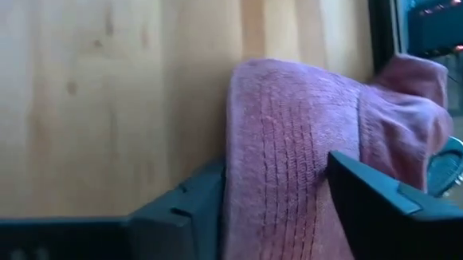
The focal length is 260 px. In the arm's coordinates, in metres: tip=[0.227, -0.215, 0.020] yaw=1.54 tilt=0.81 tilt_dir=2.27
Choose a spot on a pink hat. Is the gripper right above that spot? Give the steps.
Pink hat: at (288, 211)
Going straight down, the gripper lands at: (284, 161)
Offset right in the image ≈ -0.004 m
Offset up in the image ≈ -0.019 m
Image right, in the arm's axes = (cos(yaw), sin(yaw)) = (cos(1.54), sin(1.54)) = (0.031, 1.000)
Image up, in the arm's axes = (-sin(yaw), cos(yaw)) = (-1.000, 0.031)
Move = offset right × image right + offset up × image up = -0.004 × (0.031, 1.000) + (-0.019) × (-1.000, 0.031) = (0.019, -0.005) m
Target = tip + move = (0.227, -0.215) + (0.019, -0.005) = (0.246, -0.220) m
Distance to move = √(0.019² + (-0.005)²) = 0.01965 m
Lined up (within 0.02 m)? 0.01965 < 0.02, so yes
